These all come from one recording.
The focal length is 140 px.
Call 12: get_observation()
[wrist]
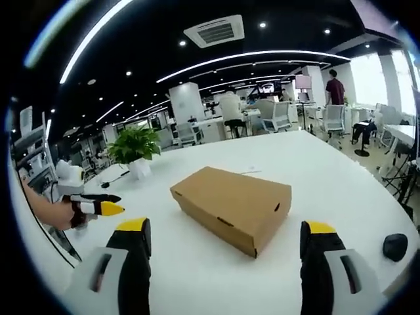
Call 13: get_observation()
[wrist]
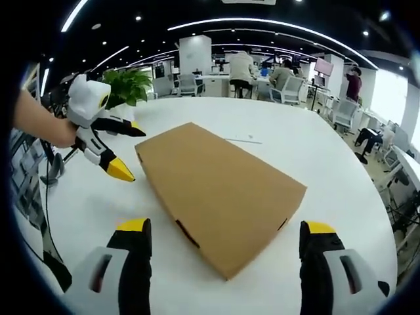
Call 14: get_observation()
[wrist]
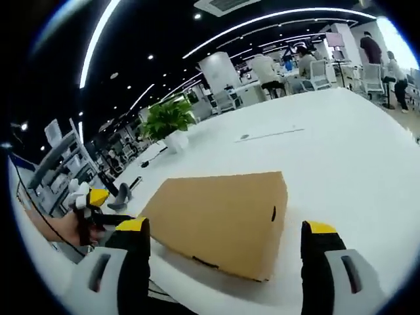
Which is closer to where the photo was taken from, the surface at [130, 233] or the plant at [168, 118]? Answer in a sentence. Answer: I'd say the surface at [130, 233].
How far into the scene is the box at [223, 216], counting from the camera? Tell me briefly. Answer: About 178mm from the camera.
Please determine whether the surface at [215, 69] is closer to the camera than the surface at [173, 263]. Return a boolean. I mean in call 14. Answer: false
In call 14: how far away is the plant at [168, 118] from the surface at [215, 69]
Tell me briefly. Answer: Roughly 5504mm in a straight line.
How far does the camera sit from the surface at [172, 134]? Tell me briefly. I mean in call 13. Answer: Approximately 285mm.
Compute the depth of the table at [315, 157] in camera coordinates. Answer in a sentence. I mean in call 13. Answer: I'd say 373mm.
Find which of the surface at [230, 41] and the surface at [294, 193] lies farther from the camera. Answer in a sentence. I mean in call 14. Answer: That would be the surface at [230, 41].
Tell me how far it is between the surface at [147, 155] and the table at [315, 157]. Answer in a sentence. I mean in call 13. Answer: The distance is about 461mm.
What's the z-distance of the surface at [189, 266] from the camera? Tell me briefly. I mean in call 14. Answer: Around 211mm.
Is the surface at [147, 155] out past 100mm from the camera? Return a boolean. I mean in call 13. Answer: true
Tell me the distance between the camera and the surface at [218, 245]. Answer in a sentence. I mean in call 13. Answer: The surface at [218, 245] sits about 112mm away.
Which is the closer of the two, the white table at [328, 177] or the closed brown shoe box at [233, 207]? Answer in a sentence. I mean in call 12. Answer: The closed brown shoe box is nearer.
